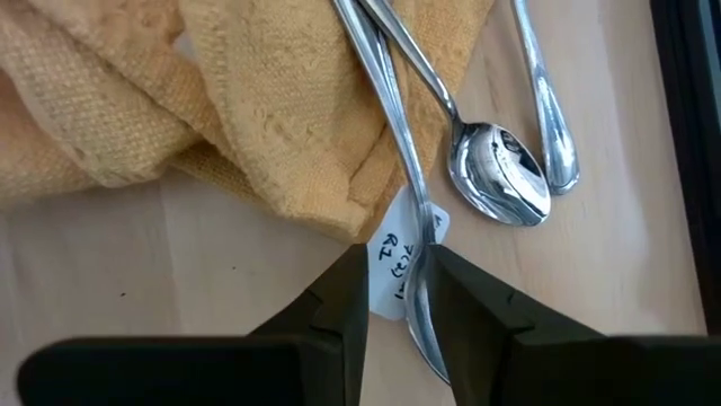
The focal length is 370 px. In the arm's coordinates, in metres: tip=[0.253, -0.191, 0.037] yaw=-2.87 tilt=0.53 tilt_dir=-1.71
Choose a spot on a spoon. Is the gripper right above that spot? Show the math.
Spoon: pixel (493, 169)
Where the gripper would land: (365, 262)
Gap right in the picture ≈ 0.052 m
Gap up in the picture ≈ 0.037 m
Picture right, in the arm's axes = (cos(yaw), sin(yaw)) = (cos(-2.87), sin(-2.87)) = (-0.963, -0.268)
Picture up, in the arm's axes = (-sin(yaw), cos(yaw)) = (0.268, -0.963)
Move = gap right · picture right + gap up · picture up = 0.052 · (-0.963, -0.268) + 0.037 · (0.268, -0.963) = (-0.040, -0.050) m
Target = tip + move = (0.253, -0.191) + (-0.040, -0.050) = (0.213, -0.241) m
Distance to move = √((-0.040)² + (-0.050)²) = 0.064 m
Lined up (within 0.02 m)? 0.064 ≥ 0.02, so no
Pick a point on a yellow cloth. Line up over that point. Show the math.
Yellow cloth: pixel (256, 114)
Where the gripper would land: (365, 262)
Gap right in the picture ≈ -0.040 m
Gap up in the picture ≈ 0.042 m
Picture right, in the arm's axes = (cos(yaw), sin(yaw)) = (cos(-2.87), sin(-2.87)) = (-0.963, -0.268)
Picture up, in the arm's axes = (-sin(yaw), cos(yaw)) = (0.268, -0.963)
Move = gap right · picture right + gap up · picture up = -0.040 · (-0.963, -0.268) + 0.042 · (0.268, -0.963) = (0.050, -0.030) m
Target = tip + move = (0.253, -0.191) + (0.050, -0.030) = (0.303, -0.221) m
Distance to move = √(0.050² + (-0.030)²) = 0.058 m
Lined up already (within 0.02 m)? 0.058 ≥ 0.02, so no
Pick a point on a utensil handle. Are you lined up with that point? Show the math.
Utensil handle: pixel (364, 33)
Where the gripper would land: (365, 262)
Gap right in the picture ≈ -0.006 m
Gap up in the picture ≈ 0.080 m
Picture right, in the arm's axes = (cos(yaw), sin(yaw)) = (cos(-2.87), sin(-2.87)) = (-0.963, -0.268)
Picture up, in the arm's axes = (-sin(yaw), cos(yaw)) = (0.268, -0.963)
Move = gap right · picture right + gap up · picture up = -0.006 · (-0.963, -0.268) + 0.080 · (0.268, -0.963) = (0.027, -0.075) m
Target = tip + move = (0.253, -0.191) + (0.027, -0.075) = (0.280, -0.266) m
Distance to move = √(0.027² + (-0.075)²) = 0.080 m
Lined up (within 0.02 m)? 0.080 ≥ 0.02, so no
